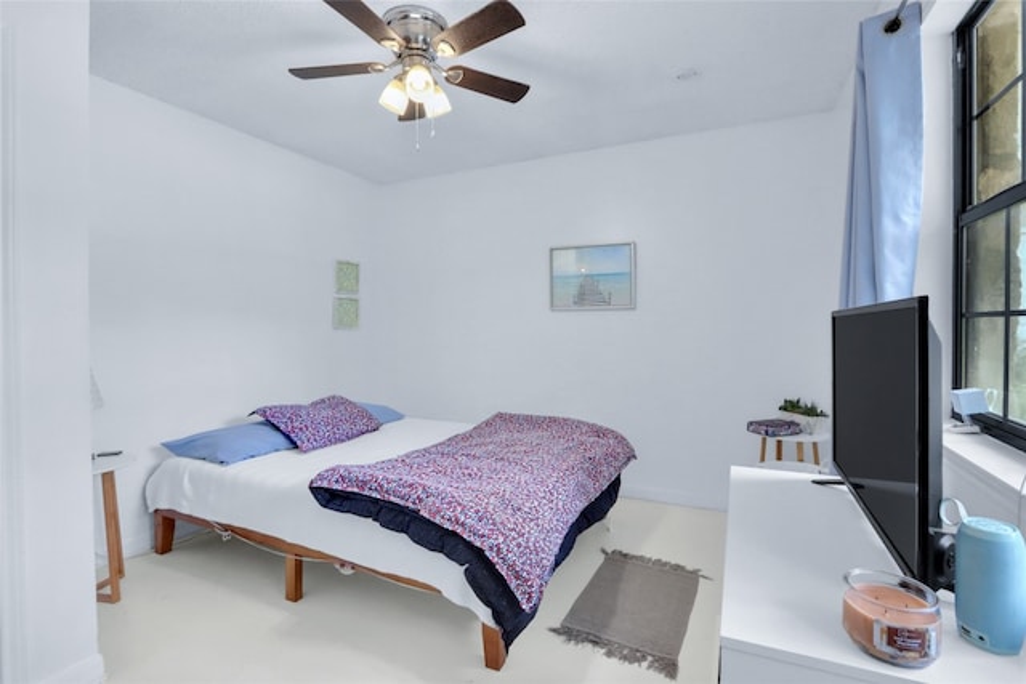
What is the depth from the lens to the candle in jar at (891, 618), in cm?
77.1
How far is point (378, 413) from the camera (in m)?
3.699
